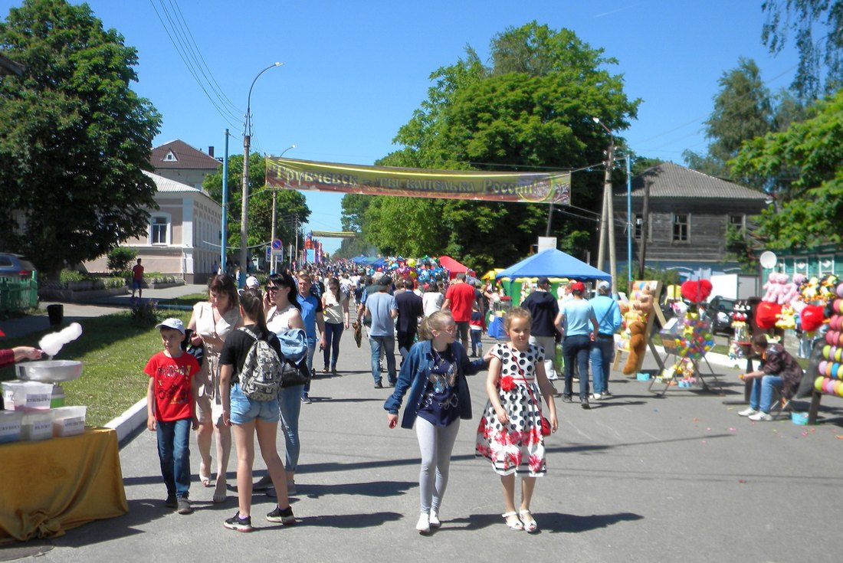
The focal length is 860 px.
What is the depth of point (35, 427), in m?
5.55
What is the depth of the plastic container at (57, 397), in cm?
582.4
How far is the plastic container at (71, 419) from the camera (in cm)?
574.6
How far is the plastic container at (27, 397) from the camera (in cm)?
556.6
